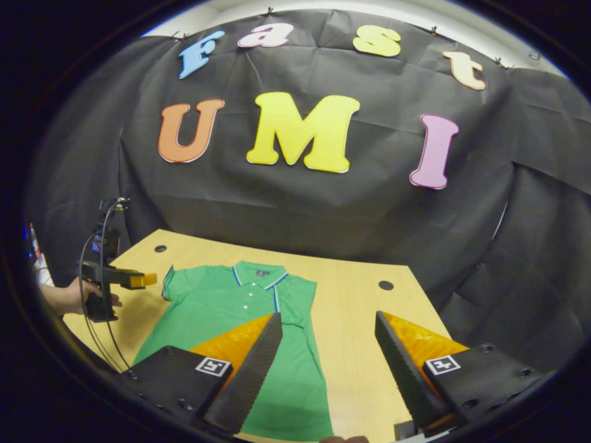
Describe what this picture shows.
A gripper's two jaws reach toward a green polo shirt on a wooden table, with a hand holding another device at the left and colourful letters spelling "Fast UMI" on a black backdrop.
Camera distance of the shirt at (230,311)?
18 inches.
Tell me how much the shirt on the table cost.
Can't tell from the photo.
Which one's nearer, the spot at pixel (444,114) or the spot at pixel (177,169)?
The spot at pixel (444,114).
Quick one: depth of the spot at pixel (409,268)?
29 inches.
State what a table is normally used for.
Holding things or working on.
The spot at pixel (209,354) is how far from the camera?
3 inches.
